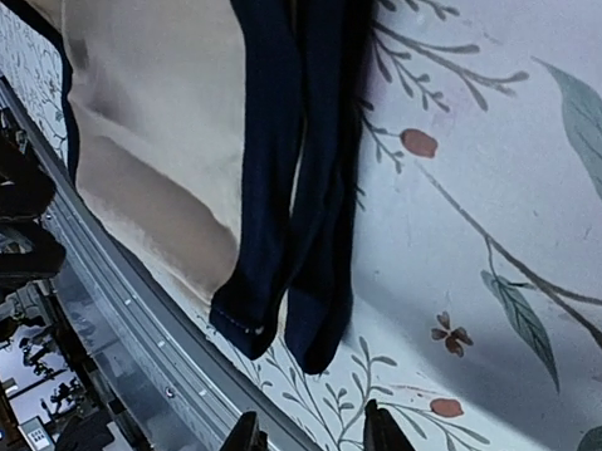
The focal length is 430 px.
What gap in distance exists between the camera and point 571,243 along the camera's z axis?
6.5 cm

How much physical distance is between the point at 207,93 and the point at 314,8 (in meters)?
0.047

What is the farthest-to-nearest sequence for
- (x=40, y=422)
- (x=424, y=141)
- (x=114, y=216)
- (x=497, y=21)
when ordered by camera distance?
(x=40, y=422) → (x=114, y=216) → (x=424, y=141) → (x=497, y=21)

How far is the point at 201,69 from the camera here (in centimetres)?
10.6

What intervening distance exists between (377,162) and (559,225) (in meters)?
0.040

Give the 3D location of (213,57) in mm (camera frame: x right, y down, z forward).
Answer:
(-22, -42, 101)

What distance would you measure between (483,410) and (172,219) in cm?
10.5

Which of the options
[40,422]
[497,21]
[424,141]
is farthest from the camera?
[40,422]

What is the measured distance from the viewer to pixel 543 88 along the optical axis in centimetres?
5.9

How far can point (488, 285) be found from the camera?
0.081 metres

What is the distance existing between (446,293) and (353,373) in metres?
0.052

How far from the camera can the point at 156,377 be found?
0.332m

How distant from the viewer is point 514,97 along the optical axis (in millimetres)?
63

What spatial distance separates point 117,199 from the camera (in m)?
0.141

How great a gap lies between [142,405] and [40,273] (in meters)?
0.410

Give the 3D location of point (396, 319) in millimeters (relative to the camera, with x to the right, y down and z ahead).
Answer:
(24, 24, 105)

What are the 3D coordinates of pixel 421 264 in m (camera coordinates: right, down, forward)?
(0.027, 0.009, 0.092)

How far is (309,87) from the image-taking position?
0.263ft

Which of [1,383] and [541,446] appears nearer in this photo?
[541,446]

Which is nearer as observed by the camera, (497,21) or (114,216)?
(497,21)

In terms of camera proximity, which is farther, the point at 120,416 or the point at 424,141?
the point at 120,416

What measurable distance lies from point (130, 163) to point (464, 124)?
0.387 feet

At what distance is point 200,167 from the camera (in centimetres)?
12.3
